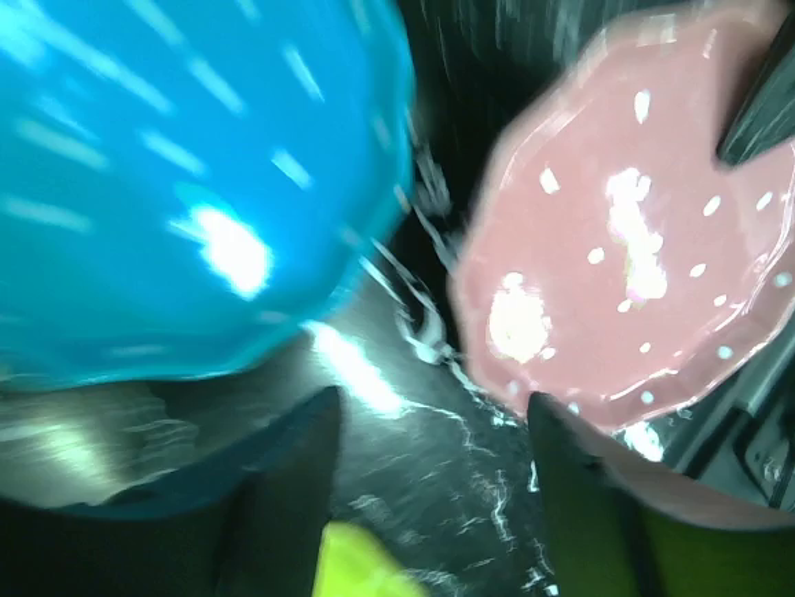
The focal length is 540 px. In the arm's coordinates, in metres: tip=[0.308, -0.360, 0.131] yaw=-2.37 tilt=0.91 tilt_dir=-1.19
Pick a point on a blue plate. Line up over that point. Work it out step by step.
Blue plate: at (179, 179)
Where the gripper would land: (340, 367)
Gap right in the image ≈ -0.064 m
Gap up in the image ≈ 0.071 m
Image right, in the arm's axes = (cos(yaw), sin(yaw)) = (cos(-2.37), sin(-2.37)) = (-0.717, -0.697)
Image up, in the arm's axes = (-sin(yaw), cos(yaw)) = (0.697, -0.717)
Move = gap right · image right + gap up · image up = -0.064 · (-0.717, -0.697) + 0.071 · (0.697, -0.717) = (0.095, -0.006) m
Target = tip + move = (0.308, -0.360) + (0.095, -0.006) = (0.403, -0.366) m
Length of the move = √(0.095² + (-0.006)²) = 0.095 m
Lined up before moving (within 0.02 m)? 0.095 ≥ 0.02, so no
